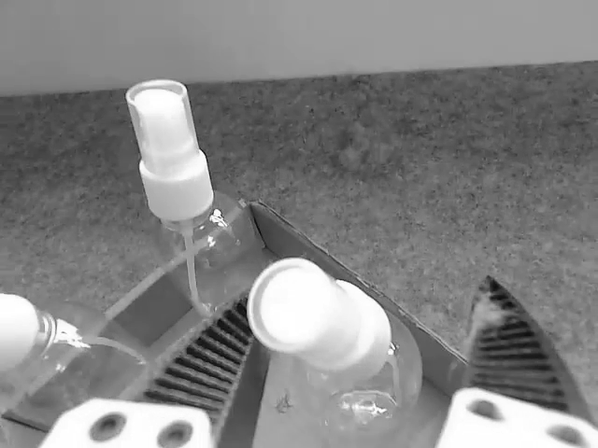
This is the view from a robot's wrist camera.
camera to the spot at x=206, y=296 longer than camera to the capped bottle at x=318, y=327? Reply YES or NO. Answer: YES
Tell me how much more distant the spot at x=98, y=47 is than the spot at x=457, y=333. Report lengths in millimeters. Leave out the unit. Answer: 132
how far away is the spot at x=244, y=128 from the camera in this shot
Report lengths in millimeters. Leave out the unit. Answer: 328
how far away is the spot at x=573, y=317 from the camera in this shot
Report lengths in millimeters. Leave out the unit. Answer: 215
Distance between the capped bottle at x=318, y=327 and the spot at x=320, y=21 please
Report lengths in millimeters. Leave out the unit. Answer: 291
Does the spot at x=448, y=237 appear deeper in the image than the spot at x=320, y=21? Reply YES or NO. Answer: NO
